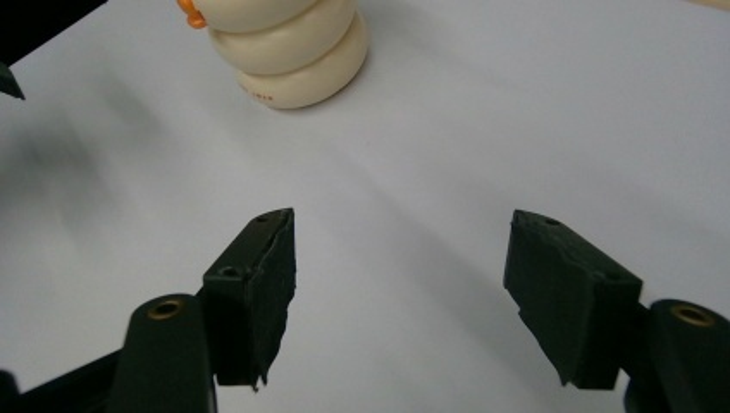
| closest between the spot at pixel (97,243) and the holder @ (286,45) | The holder @ (286,45) |
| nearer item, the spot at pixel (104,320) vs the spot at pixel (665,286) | The spot at pixel (665,286) |
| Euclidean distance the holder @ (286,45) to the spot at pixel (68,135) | 10 inches |
